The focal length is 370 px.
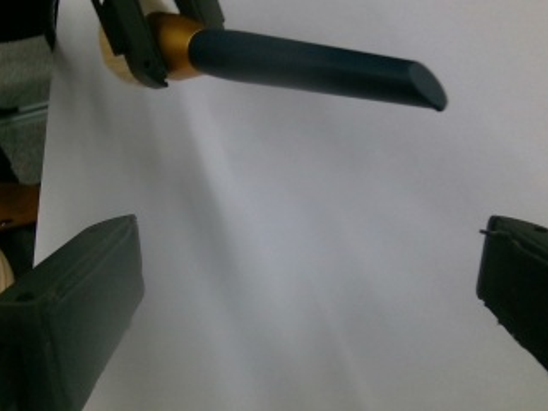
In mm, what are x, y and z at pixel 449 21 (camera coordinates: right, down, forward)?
(160, -168, 336)

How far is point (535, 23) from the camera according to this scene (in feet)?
1.08

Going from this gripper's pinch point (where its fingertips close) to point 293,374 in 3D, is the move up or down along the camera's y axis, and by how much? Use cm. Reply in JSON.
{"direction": "down", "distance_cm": 7.8}

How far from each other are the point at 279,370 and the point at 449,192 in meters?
0.15

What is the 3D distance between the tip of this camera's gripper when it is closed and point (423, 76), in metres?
0.05

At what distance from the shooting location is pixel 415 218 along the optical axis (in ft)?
0.75

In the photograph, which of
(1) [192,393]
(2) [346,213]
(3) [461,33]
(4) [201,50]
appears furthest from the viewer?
(3) [461,33]

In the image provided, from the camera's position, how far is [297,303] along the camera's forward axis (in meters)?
0.20

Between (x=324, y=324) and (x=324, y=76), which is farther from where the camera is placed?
(x=324, y=324)

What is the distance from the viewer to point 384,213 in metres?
0.23

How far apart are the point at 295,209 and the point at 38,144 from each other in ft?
3.86

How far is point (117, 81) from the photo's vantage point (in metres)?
0.32

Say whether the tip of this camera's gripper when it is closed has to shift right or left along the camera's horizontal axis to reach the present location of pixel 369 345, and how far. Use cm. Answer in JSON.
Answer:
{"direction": "right", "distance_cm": 3.9}

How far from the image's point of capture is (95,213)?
0.24 m

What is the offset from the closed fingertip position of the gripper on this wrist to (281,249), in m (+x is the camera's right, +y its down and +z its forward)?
(-0.005, 0.020, 0.110)

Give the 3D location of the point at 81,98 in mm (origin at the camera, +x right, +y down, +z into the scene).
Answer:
(-158, -88, 306)

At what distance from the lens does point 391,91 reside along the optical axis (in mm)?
81

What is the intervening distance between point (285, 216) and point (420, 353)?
10.6cm

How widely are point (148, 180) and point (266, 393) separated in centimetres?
15.6

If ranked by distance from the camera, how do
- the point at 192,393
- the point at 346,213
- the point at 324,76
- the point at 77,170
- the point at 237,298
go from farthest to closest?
the point at 77,170
the point at 346,213
the point at 237,298
the point at 192,393
the point at 324,76

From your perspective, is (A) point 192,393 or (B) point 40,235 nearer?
(A) point 192,393

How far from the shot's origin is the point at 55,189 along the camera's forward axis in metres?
0.26

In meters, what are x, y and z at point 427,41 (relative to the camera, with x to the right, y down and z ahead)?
(0.134, -0.143, 0.321)

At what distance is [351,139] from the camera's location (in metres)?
0.27

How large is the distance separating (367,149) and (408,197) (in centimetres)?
4.6

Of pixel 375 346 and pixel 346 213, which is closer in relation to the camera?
pixel 375 346

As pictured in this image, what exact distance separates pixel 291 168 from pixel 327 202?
0.04 meters
